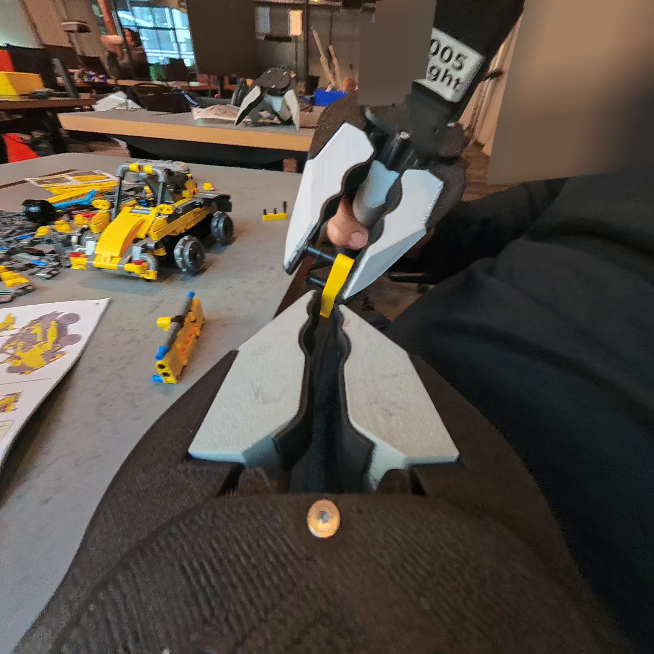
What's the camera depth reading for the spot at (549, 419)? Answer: It's 11.2 cm away.
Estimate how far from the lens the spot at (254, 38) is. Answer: About 132.5 cm.
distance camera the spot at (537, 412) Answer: It's 11.5 cm away.
